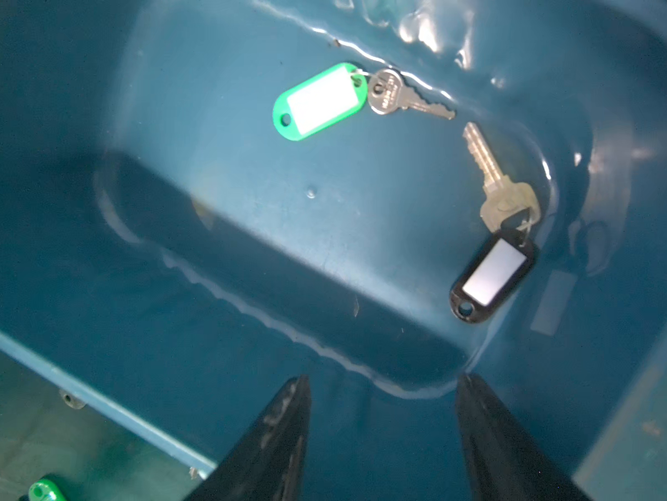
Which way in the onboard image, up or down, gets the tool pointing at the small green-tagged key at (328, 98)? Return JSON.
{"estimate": "up"}
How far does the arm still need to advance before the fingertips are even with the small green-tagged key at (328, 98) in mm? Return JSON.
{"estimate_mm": 86}
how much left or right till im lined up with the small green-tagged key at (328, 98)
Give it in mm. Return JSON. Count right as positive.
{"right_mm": -28}
